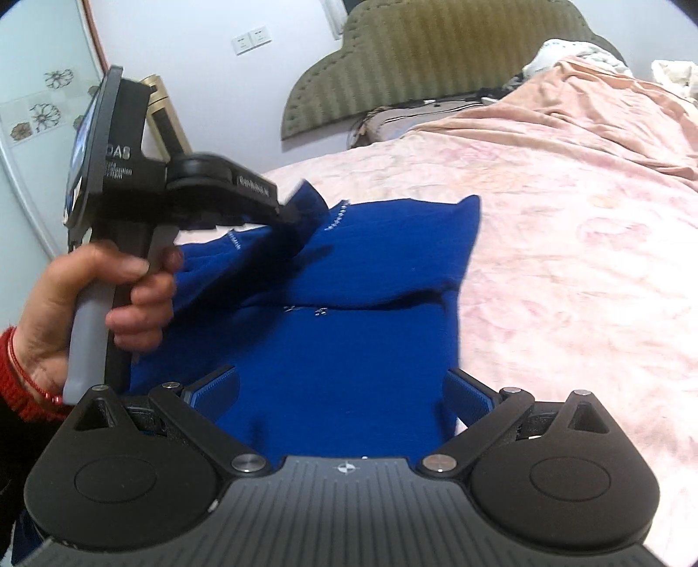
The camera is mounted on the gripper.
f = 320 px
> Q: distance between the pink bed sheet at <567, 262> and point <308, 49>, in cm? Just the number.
145.6
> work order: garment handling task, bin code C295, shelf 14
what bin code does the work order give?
the bin code is C295.
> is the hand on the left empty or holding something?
it's holding the handle of a dark device.
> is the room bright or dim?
bright
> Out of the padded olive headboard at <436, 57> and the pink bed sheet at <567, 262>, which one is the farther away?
padded olive headboard
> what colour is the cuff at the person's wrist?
bright red
